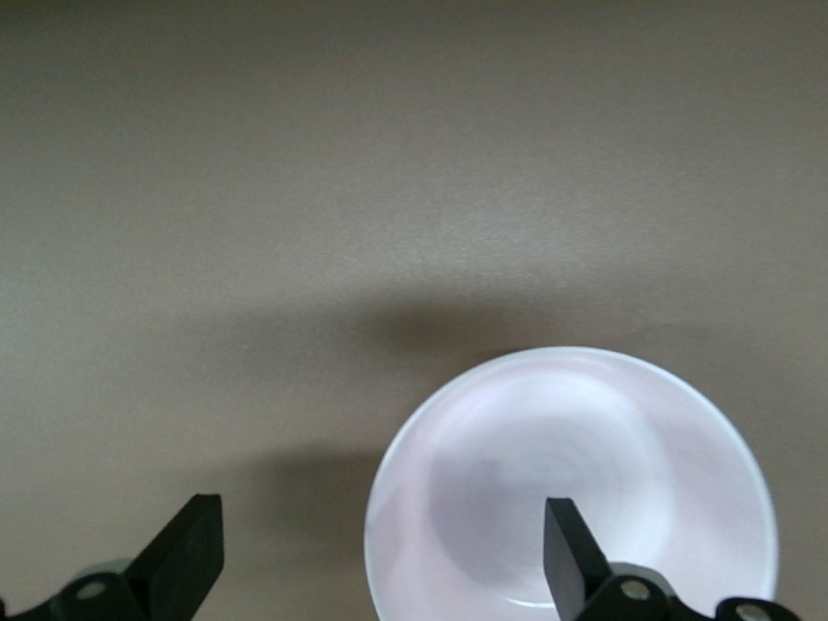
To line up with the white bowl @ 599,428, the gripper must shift right.
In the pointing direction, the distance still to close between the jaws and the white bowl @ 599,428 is 3.3 centimeters.
